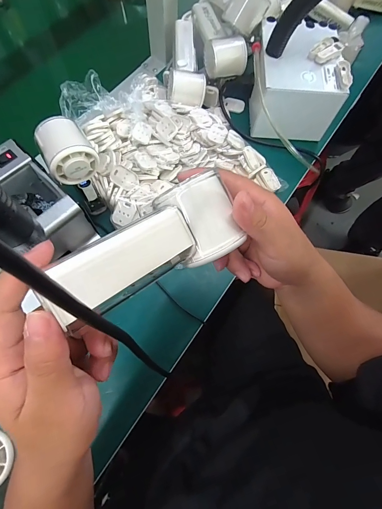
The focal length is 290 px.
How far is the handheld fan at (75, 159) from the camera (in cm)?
40.0
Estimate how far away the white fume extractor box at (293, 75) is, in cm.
49.5
